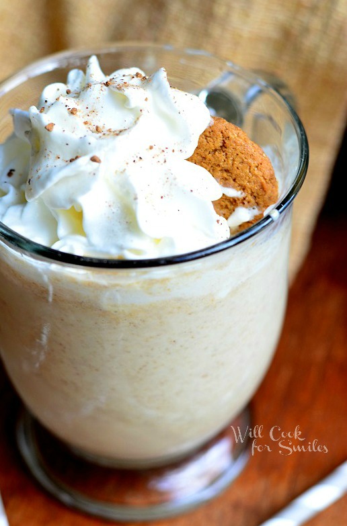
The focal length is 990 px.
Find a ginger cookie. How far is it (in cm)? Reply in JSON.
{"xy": [236, 170], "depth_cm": 27.2}
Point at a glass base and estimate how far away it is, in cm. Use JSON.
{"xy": [133, 484], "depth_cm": 33.6}
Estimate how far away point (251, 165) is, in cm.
27.2
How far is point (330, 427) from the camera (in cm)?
34.8
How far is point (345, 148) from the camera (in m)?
0.425
